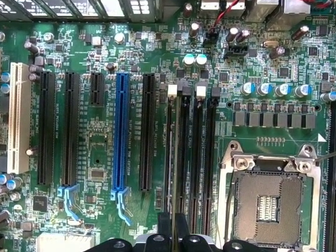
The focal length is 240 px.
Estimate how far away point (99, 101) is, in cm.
18.6
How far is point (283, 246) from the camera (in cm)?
18.3
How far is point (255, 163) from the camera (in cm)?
18.5
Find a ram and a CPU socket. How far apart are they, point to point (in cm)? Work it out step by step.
Ram: pixel (170, 164), depth: about 18.8 cm
CPU socket: pixel (271, 206), depth: about 18.4 cm
Gap across the image: about 8.4 cm
Depth gap = 18.8 - 18.4 = 0.4 cm
Distance = sqrt(gap across the image^2 + depth gap^2) = sqrt(8.4^2 + 0.4^2) = 8.4 cm
